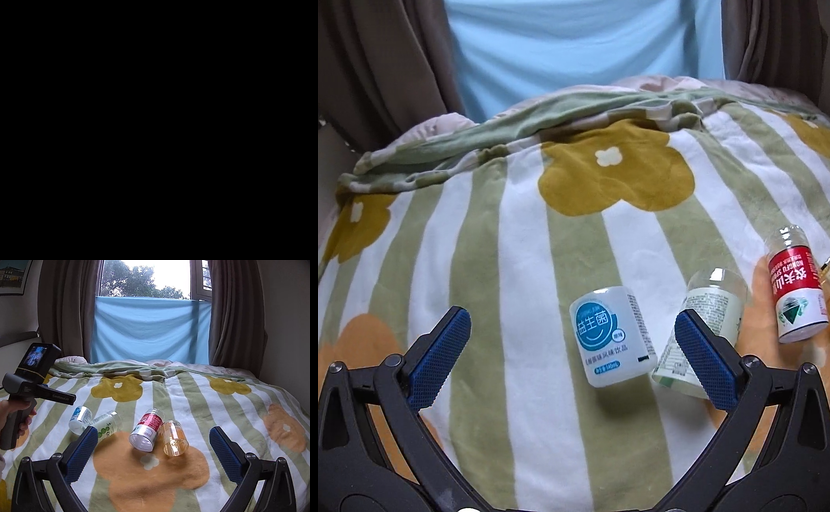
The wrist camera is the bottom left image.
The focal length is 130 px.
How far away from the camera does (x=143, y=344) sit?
1129mm

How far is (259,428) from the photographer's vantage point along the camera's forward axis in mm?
346

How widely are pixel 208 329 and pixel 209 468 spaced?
1185mm

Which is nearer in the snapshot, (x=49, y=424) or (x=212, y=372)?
(x=49, y=424)

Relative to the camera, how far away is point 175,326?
1085 mm

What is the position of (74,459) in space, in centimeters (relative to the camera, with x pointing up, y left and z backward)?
(-4.9, 5.4, -6.7)

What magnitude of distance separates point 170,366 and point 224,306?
0.73 metres

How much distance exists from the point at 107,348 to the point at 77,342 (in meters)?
0.30

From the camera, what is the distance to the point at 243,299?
2.583 feet

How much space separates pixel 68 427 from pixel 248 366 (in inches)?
55.74

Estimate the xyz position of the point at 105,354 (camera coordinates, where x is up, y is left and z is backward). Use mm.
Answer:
(294, 452, -1140)

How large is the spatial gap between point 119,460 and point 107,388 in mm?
381

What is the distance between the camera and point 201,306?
3.310 ft

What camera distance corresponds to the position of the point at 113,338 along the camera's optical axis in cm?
108.9

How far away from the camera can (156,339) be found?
3.678 ft

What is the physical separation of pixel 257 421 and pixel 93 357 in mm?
1277

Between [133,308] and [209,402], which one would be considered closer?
[209,402]

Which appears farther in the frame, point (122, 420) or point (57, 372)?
point (57, 372)

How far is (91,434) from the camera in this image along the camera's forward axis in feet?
0.32

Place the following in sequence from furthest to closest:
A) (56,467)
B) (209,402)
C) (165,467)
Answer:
1. (209,402)
2. (165,467)
3. (56,467)

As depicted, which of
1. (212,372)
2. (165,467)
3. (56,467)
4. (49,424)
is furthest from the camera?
(212,372)

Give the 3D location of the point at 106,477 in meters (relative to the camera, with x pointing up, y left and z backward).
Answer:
(-0.199, 0.106, -0.226)

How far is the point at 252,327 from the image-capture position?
2.913 ft
